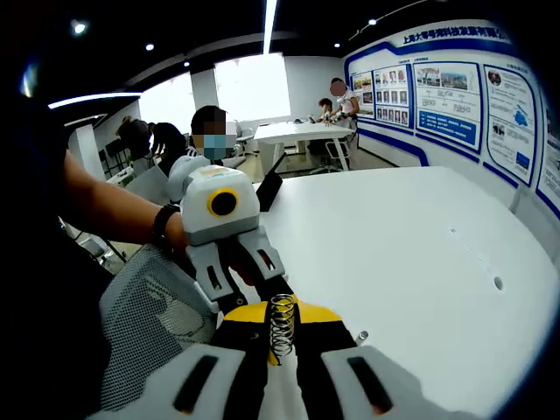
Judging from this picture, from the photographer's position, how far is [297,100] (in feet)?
12.276

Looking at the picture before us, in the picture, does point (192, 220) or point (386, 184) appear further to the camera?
point (386, 184)

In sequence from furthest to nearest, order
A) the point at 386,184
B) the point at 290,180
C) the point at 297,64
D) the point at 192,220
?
the point at 297,64 > the point at 290,180 > the point at 386,184 > the point at 192,220

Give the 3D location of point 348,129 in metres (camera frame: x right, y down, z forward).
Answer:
(0.775, -1.025, 1.934)

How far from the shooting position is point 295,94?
3.669 m

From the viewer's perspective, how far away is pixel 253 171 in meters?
3.227

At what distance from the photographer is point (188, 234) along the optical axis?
0.495 feet

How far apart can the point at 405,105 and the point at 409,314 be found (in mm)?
3077

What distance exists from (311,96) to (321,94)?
9.75 inches

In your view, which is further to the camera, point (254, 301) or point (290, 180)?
point (290, 180)

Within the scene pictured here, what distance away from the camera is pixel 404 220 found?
1.379 ft

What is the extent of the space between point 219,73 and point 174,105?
1.445 m

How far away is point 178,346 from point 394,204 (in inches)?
24.44

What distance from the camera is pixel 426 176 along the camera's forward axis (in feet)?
2.151

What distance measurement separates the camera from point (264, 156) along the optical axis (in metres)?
2.547

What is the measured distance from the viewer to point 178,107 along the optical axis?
3.605m

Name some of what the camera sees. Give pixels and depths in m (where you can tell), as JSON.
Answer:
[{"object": "mesh chair", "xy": [152, 324]}, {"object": "spring", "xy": [282, 324], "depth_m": 0.106}]

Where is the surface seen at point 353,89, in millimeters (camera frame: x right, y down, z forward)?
(1626, -2958, 3358)
